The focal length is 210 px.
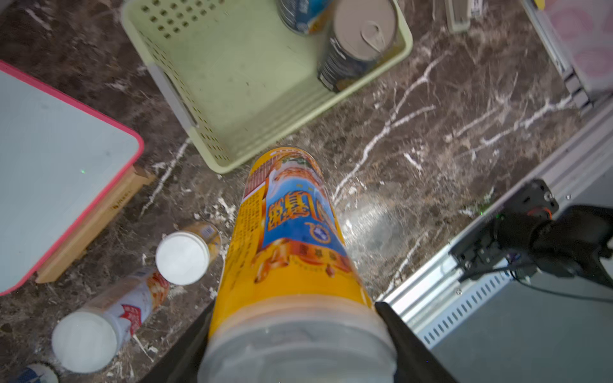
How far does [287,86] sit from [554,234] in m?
0.42

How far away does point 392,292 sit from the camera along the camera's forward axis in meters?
0.39

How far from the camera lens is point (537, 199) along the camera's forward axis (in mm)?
379

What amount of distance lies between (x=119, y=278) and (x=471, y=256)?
0.60m

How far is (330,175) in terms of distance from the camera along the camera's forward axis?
1.183ft

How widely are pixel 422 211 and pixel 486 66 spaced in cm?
25.4

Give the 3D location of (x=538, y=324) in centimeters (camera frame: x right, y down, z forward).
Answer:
(45.8, 24.0, 41.1)

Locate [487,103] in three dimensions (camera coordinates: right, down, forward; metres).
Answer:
(0.325, -0.141, 0.370)

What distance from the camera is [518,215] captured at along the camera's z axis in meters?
0.35

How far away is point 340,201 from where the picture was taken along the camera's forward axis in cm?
36.5

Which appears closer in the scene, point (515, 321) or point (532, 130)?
point (532, 130)

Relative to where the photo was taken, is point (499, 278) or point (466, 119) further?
point (499, 278)

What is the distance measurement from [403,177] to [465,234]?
6.04 inches

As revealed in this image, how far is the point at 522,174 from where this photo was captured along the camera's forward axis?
0.39 meters

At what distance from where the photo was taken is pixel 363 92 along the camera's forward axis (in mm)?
353

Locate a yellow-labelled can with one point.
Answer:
[292,231]

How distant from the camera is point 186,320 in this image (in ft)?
1.19

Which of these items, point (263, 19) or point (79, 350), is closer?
point (79, 350)
